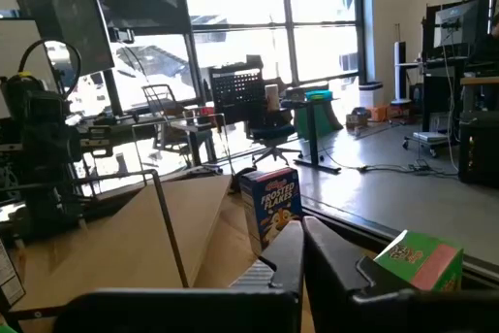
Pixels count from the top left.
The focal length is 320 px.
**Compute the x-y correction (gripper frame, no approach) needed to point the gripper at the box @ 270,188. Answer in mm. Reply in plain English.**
To line the gripper up with the box @ 270,188 in its own frame, it should move 14 millimeters left and 107 millimeters down.

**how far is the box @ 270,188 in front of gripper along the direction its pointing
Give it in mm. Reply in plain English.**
Depth-wise, along the approach, the box @ 270,188 lies in front of the fingers by 287 millimeters.

